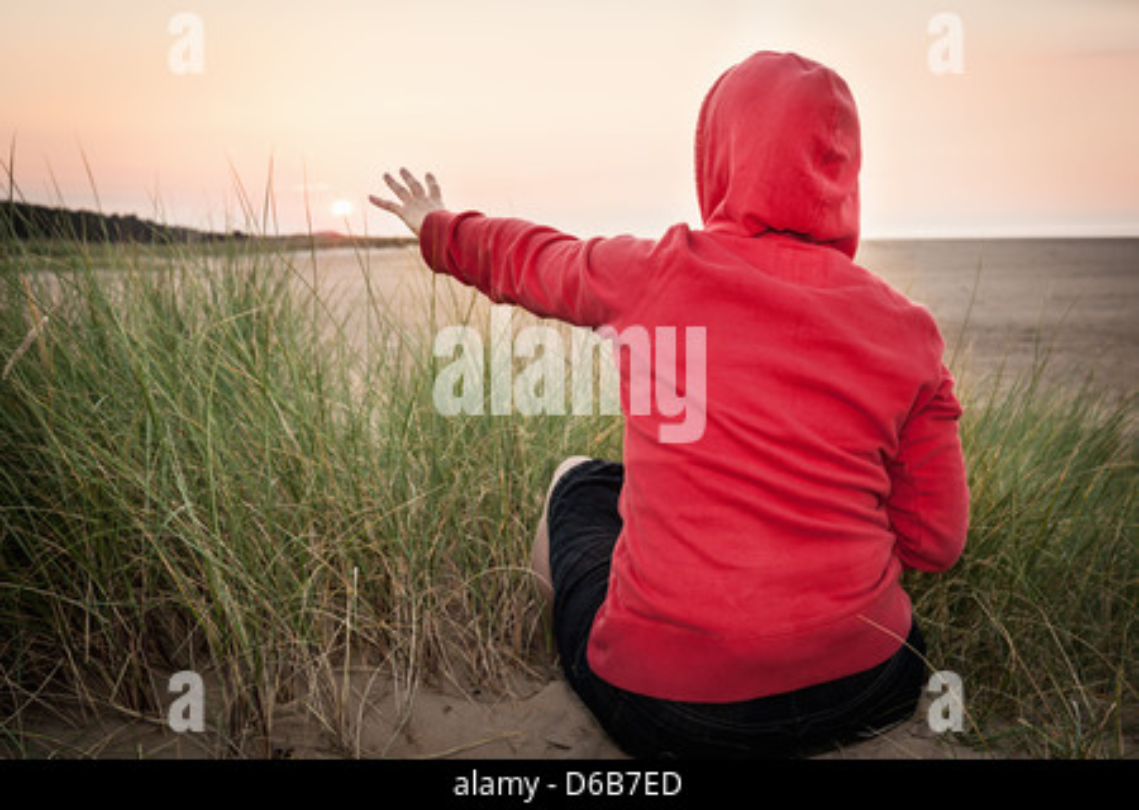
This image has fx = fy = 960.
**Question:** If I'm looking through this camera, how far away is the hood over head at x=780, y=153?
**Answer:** 1.31 m

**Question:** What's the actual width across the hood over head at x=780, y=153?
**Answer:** 0.23 m

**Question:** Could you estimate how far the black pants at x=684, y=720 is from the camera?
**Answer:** 1.31 m

